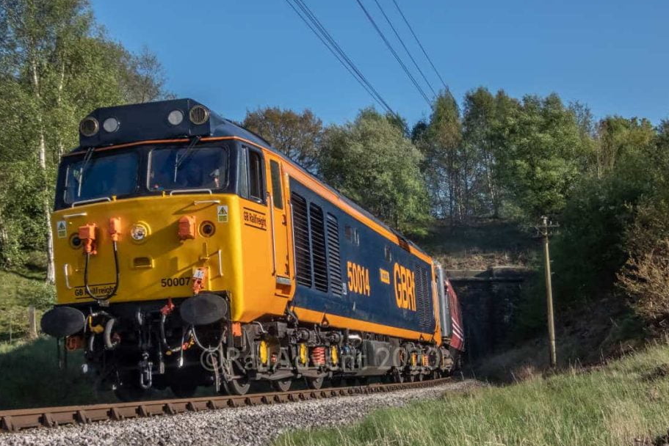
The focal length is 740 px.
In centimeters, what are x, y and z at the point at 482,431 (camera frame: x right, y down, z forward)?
(135, 191, 676)

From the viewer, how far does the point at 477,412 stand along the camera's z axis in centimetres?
873

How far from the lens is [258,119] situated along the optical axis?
61.1 meters

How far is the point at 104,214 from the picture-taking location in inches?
391

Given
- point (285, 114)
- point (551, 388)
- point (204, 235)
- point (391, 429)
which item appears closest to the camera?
point (391, 429)

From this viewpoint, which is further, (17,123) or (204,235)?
(17,123)

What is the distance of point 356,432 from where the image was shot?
787 cm

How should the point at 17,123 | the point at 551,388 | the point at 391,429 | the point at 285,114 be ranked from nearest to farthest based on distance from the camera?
the point at 391,429
the point at 551,388
the point at 17,123
the point at 285,114

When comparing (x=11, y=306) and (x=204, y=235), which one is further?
(x=11, y=306)

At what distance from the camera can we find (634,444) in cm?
595

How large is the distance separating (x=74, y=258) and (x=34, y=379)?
7.08 metres

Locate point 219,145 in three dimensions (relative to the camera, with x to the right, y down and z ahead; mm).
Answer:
(-1558, -1053, 10036)

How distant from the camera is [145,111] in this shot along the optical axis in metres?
10.5

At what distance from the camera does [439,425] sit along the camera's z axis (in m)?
7.71

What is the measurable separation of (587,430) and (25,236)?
1284 inches

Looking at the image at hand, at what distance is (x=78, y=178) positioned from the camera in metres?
10.4

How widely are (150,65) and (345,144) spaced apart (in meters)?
15.6

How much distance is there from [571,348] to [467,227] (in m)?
28.2

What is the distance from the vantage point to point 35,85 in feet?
98.6

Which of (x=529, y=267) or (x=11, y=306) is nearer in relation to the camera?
(x=11, y=306)

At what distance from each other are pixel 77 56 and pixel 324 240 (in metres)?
23.2

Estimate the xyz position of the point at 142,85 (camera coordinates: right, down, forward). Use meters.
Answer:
(-12.24, -8.76, 46.95)

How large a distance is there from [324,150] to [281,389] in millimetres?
46401
